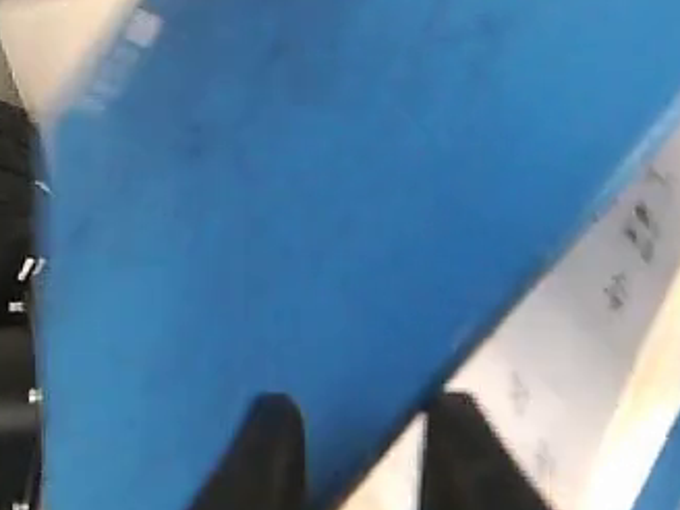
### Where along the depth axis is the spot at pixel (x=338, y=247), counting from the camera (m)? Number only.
0.139

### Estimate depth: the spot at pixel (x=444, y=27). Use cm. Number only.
13.7

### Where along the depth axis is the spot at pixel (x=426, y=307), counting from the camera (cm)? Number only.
12.0

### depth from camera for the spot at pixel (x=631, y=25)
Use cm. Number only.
10.9

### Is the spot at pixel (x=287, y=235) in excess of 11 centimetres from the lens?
Yes.

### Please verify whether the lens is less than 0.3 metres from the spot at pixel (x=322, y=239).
Yes.

